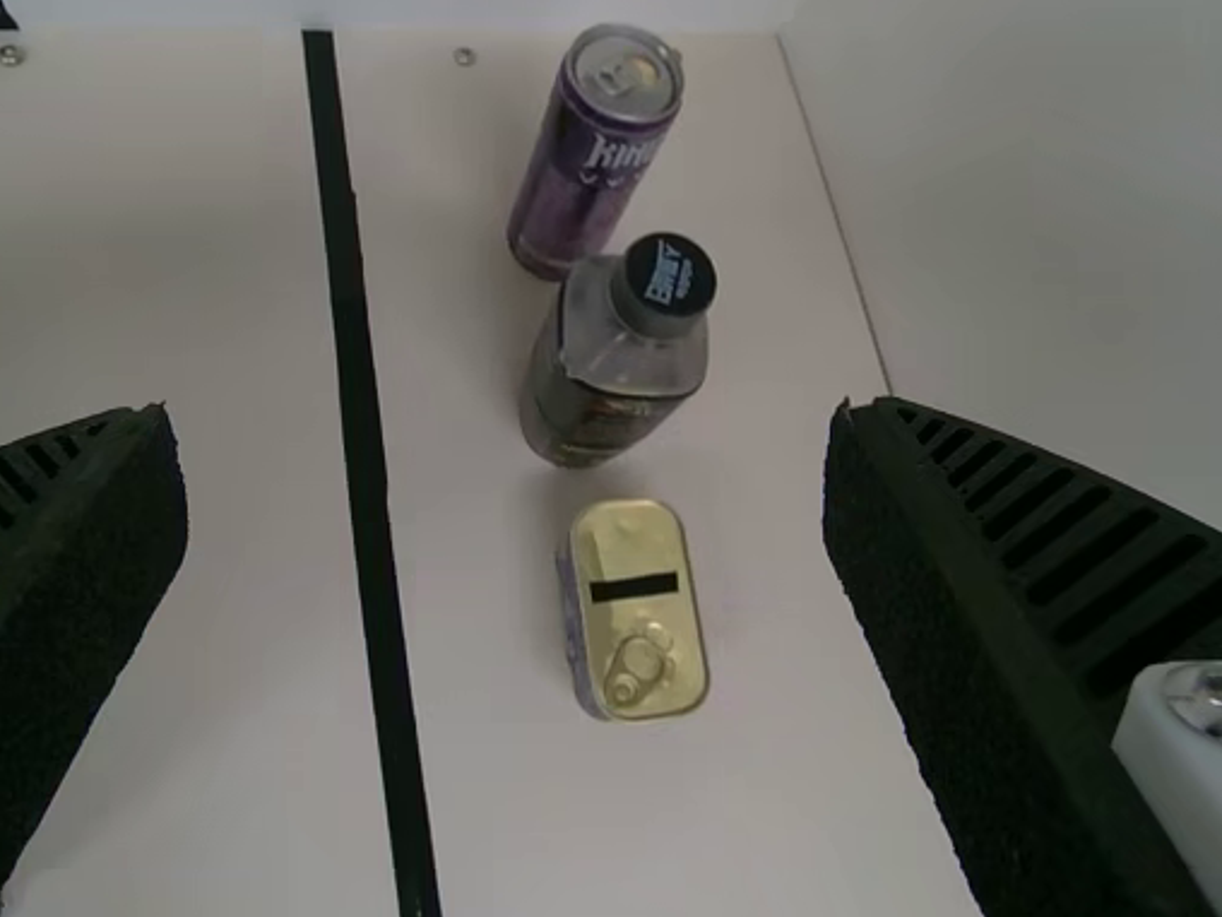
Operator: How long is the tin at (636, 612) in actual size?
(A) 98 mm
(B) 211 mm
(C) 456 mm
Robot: A
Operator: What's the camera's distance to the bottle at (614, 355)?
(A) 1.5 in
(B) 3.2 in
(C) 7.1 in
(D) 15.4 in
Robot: D
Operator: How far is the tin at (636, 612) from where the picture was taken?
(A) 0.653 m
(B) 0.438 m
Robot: B
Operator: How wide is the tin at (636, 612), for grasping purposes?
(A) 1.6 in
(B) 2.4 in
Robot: B
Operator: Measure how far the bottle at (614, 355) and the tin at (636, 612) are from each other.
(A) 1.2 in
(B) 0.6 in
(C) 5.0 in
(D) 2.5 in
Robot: C
